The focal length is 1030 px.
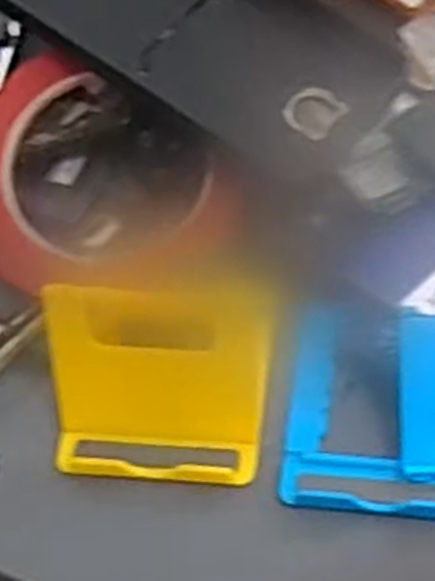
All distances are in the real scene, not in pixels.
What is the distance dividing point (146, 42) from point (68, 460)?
165 mm

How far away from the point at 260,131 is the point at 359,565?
16.7 centimetres

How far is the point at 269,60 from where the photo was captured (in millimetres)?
410

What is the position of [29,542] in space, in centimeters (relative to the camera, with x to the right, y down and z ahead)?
(-6.4, 8.6, 34.9)

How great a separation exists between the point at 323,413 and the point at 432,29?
16.1 centimetres

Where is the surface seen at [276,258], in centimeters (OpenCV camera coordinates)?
(2.2, -1.2, 38.3)

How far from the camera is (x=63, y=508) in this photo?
356 millimetres

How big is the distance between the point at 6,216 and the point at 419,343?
0.541 feet

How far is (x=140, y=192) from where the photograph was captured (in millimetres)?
411

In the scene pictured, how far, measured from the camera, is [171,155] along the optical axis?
1.345ft

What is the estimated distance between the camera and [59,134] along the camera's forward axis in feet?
1.362

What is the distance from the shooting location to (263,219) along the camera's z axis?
0.387 metres

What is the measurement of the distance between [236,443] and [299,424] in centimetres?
2.4

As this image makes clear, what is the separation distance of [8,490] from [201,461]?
0.068 meters

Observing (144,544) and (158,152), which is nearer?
(144,544)

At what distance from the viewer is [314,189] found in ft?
1.275

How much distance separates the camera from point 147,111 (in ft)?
1.343

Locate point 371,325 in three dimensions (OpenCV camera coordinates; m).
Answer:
(0.057, 0.013, 0.376)

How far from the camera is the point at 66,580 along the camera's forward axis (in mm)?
341

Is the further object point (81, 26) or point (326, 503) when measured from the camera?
point (81, 26)

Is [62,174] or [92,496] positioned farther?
[62,174]
